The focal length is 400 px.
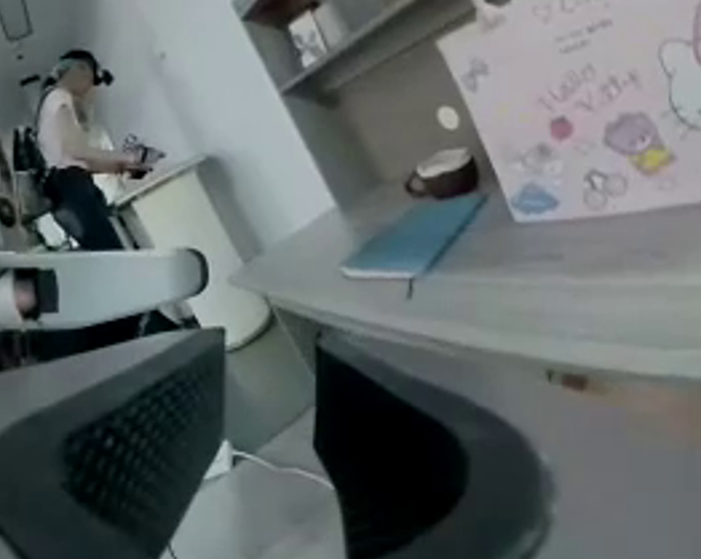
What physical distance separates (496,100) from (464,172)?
0.249m

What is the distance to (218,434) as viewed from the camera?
4.20 inches

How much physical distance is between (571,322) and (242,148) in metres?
1.426

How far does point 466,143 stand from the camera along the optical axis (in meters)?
0.773

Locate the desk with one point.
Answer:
[686,271]

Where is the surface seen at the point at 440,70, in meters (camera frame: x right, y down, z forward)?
(0.185, -0.386, 0.701)

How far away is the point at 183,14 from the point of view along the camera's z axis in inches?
48.01

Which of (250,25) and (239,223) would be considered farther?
(239,223)

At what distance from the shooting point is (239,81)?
1.225 m

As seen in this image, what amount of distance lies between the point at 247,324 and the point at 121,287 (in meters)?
1.520

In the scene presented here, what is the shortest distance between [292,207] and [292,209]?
0.016 meters

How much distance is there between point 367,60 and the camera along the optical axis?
2.572ft

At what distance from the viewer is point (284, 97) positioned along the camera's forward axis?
2.933ft

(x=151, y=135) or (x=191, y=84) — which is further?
(x=151, y=135)

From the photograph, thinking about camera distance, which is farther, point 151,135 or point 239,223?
point 151,135

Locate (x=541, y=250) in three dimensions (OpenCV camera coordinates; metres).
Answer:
(0.208, -0.024, 0.438)

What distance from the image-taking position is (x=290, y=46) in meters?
0.874

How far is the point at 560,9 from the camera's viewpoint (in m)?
0.308
